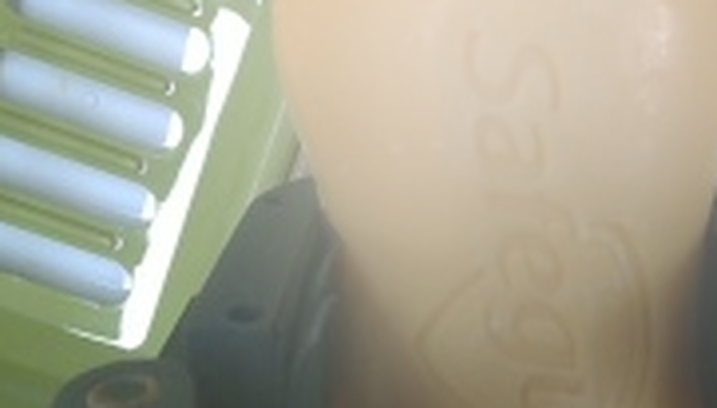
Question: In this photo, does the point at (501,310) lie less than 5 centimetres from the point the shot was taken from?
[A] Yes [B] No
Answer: [B]

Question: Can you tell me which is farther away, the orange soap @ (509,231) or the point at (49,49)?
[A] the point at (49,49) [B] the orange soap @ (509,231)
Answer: [A]

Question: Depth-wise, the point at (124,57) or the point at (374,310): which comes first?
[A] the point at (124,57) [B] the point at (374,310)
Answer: [B]

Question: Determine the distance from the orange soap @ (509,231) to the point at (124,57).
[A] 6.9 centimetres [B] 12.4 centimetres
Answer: [B]

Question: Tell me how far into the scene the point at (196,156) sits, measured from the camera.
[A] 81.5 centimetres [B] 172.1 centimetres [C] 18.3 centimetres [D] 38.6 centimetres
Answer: [C]

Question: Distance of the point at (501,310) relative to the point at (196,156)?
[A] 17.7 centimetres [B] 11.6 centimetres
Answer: [B]

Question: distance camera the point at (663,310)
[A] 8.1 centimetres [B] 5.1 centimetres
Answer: [A]

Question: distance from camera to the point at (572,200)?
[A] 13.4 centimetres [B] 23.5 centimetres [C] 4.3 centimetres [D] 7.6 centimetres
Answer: [D]

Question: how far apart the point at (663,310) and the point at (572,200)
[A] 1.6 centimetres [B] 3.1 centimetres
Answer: [A]

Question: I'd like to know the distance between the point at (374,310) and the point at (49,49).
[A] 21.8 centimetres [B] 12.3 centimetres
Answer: [B]

